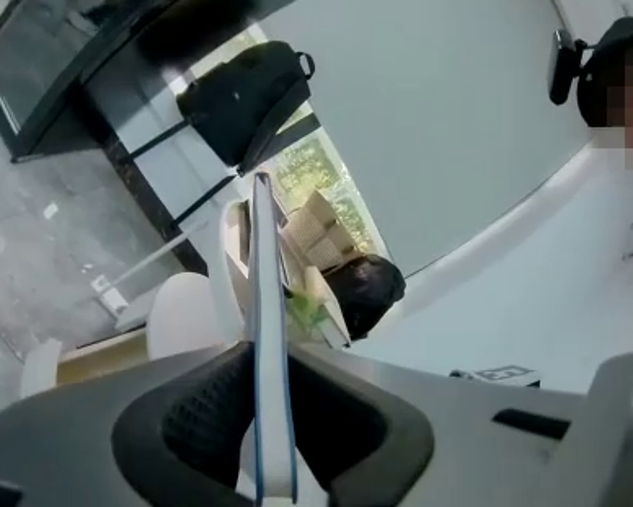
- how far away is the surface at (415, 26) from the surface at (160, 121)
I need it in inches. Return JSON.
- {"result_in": 48.0}
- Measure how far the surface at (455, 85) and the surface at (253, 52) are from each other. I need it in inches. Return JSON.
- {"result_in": 38.3}
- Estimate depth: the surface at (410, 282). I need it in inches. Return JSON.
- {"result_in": 54.7}
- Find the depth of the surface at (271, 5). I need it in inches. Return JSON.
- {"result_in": 22.3}
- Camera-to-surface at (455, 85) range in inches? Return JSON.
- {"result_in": 39.8}
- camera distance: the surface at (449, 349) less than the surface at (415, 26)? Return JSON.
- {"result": false}
